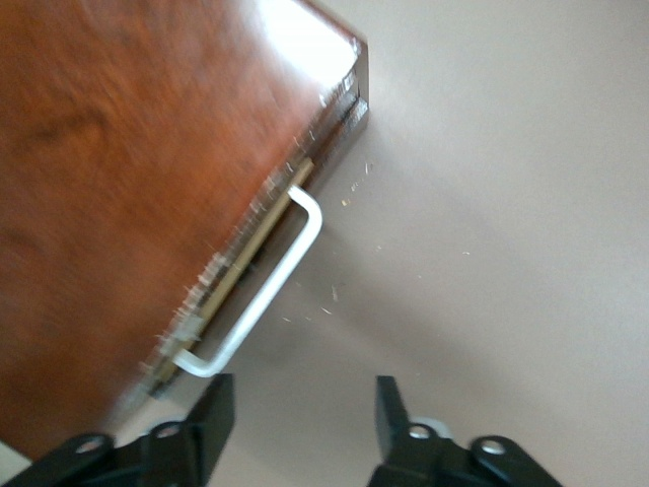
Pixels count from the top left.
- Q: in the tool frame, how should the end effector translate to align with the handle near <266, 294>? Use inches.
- 1.3 inches left; 0.7 inches up.
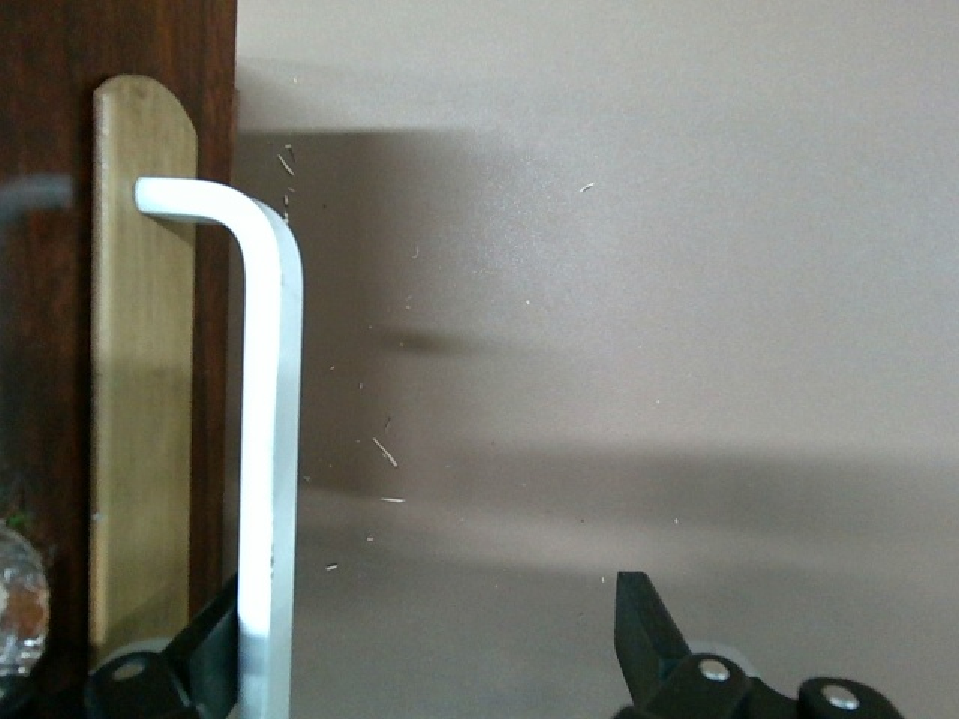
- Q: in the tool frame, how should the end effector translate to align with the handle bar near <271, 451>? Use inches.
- 1.2 inches left; 2.0 inches up.
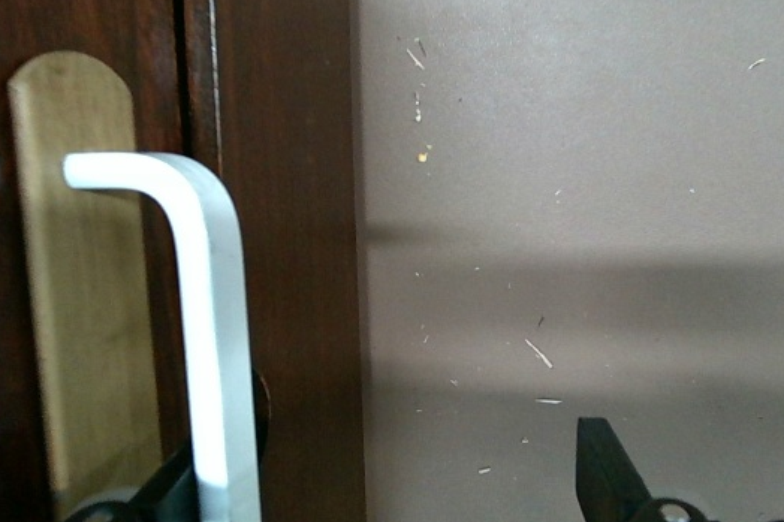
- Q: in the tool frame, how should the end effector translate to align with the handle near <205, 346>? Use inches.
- 1.4 inches left; 1.6 inches up.
